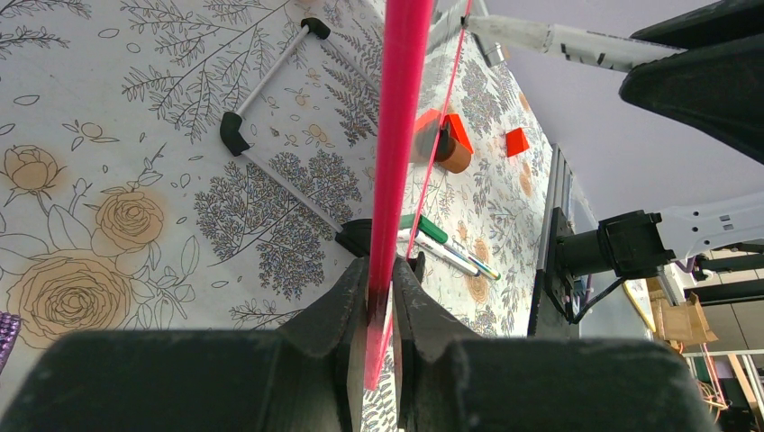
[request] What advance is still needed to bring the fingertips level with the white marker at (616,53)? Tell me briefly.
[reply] 1.6 in ahead.
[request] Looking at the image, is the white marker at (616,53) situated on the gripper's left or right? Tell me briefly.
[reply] It's right for the white marker at (616,53).
